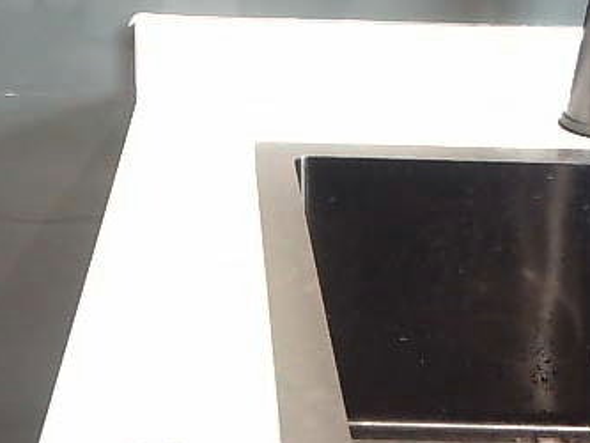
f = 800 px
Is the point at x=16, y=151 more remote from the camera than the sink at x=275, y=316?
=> yes
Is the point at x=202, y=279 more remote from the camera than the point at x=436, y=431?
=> no
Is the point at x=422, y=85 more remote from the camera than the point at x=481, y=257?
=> yes
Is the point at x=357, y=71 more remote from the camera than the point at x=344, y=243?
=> yes
